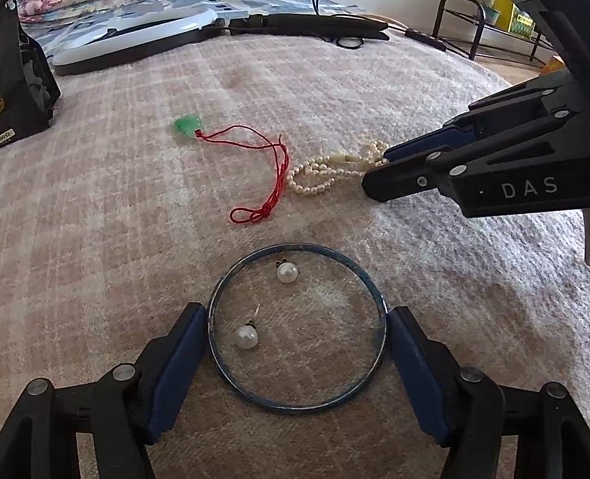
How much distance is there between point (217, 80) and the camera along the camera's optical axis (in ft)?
0.81

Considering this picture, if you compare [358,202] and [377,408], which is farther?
[358,202]

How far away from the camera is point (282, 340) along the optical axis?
0.12 metres

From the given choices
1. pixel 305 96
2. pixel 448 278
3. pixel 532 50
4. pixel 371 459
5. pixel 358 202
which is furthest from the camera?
pixel 532 50

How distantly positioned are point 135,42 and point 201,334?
1.114ft

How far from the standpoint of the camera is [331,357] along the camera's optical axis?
4.42 inches

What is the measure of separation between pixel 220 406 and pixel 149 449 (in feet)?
0.10

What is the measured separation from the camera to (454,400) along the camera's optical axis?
6.7 cm

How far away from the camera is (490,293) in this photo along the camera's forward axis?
132 mm

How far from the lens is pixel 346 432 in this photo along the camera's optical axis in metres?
0.10

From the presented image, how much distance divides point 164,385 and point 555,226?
0.767ft

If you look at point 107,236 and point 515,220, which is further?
point 515,220

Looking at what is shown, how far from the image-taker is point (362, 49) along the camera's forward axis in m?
0.33

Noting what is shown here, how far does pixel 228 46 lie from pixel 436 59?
26.5cm

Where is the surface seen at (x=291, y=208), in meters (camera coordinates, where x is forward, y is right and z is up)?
(0.156, -0.002, 0.015)

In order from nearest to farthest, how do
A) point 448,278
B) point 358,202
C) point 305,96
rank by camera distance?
point 448,278, point 358,202, point 305,96

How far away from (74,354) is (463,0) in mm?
2248

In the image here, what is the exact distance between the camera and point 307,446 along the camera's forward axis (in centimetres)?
9.2

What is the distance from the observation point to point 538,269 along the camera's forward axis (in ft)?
0.46

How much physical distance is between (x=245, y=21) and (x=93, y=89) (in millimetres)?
212

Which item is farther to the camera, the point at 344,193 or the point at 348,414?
the point at 344,193

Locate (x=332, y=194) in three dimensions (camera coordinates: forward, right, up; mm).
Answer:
(164, 19, 24)

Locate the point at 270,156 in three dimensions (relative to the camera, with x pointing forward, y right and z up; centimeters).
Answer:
(18.2, -1.4, 4.8)
